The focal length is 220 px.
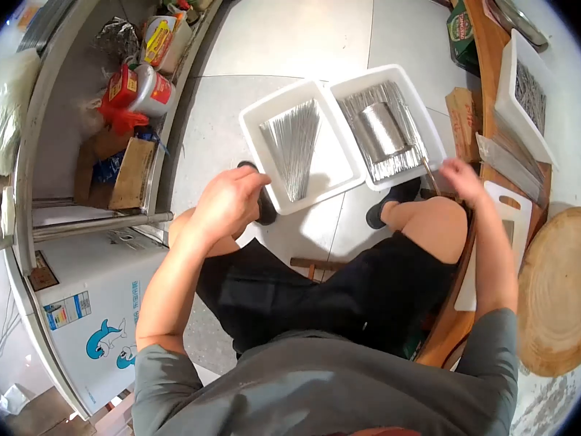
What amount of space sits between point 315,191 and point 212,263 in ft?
1.656

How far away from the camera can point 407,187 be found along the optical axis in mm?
736

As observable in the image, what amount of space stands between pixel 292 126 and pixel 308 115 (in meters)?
0.074

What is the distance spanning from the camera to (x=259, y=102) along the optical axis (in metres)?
0.726

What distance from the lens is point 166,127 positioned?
30.02 inches

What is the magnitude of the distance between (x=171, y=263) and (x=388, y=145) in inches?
25.91

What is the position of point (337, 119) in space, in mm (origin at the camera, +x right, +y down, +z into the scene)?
(157, -326, 679)

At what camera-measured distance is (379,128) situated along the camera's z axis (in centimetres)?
62.7

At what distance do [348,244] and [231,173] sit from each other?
0.615m

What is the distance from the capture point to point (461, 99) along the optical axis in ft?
1.857

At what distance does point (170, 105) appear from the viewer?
0.739 m

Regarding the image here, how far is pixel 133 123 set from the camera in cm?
62.2

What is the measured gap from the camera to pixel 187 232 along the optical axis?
0.941 feet

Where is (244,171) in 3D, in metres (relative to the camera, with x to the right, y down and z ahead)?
(-0.067, -0.068, 0.319)

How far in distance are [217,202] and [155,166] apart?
2.282 feet

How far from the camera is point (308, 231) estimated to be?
33.50 inches

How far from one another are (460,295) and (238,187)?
63.5 centimetres

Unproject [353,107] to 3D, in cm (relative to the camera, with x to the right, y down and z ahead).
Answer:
(23.9, -41.5, 74.2)
